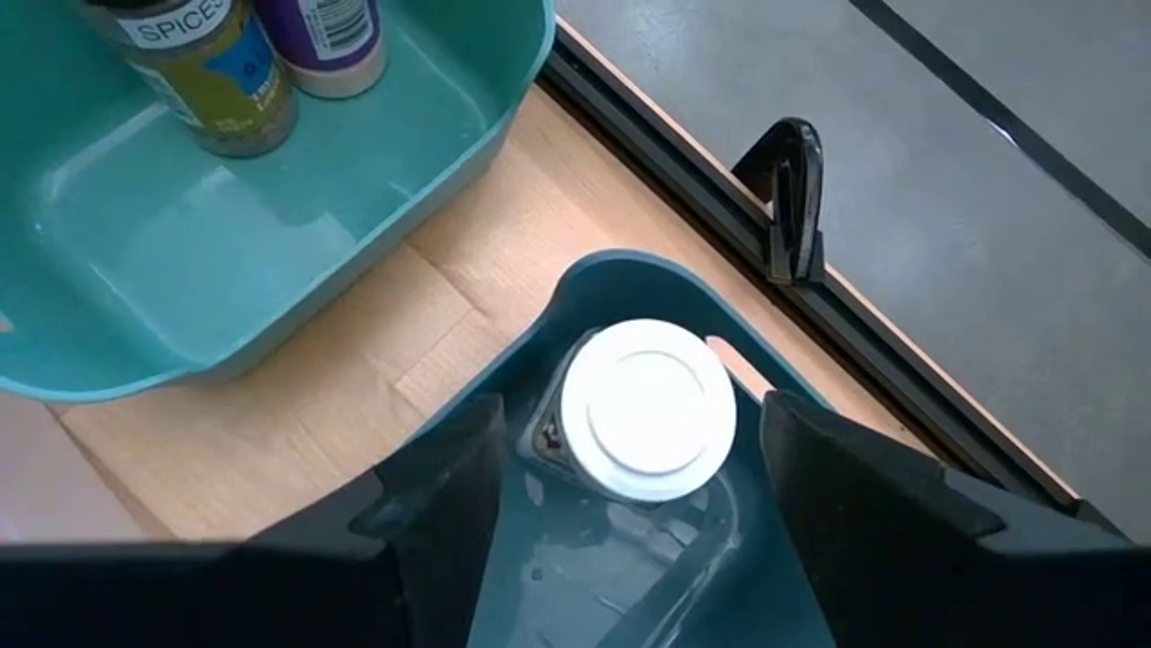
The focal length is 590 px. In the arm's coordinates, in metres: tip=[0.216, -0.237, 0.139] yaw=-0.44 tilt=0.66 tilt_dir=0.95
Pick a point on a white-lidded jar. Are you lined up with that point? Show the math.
White-lidded jar: at (650, 405)
Spot straight below the gripper: (597, 439)
Offset right in the image ≈ 0.013 m
Offset up in the image ≈ 0.008 m
Image right, in the arm's axes = (cos(yaw), sin(yaw)) = (cos(-0.44), sin(-0.44)) = (0.905, -0.426)
Image up, in the arm's axes = (-sin(yaw), cos(yaw)) = (0.426, 0.905)
Move = offset right × image right + offset up × image up = 0.013 × (0.905, -0.426) + 0.008 × (0.426, 0.905) = (0.015, 0.002) m
New position = tip + move = (0.216, -0.237) + (0.015, 0.002) = (0.231, -0.235) m
Distance to move = √(0.015² + 0.002²) = 0.015 m
Lined up (within 0.02 m)? 0.015 < 0.02, so yes
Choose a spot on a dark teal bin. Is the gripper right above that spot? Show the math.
Dark teal bin: at (522, 342)
Spot straight below the gripper: (597, 439)
Offset right in the image ≈ -0.016 m
Offset up in the image ≈ 0.038 m
Image right, in the arm's axes = (cos(yaw), sin(yaw)) = (cos(-0.44), sin(-0.44)) = (0.905, -0.426)
Image up, in the arm's axes = (-sin(yaw), cos(yaw)) = (0.426, 0.905)
Move = offset right × image right + offset up × image up = -0.016 × (0.905, -0.426) + 0.038 × (0.426, 0.905) = (0.002, 0.041) m
New position = tip + move = (0.216, -0.237) + (0.002, 0.041) = (0.218, -0.196) m
Distance to move = √(0.002² + 0.041²) = 0.041 m
Lined up (within 0.02 m)? 0.041 ≥ 0.02, so no
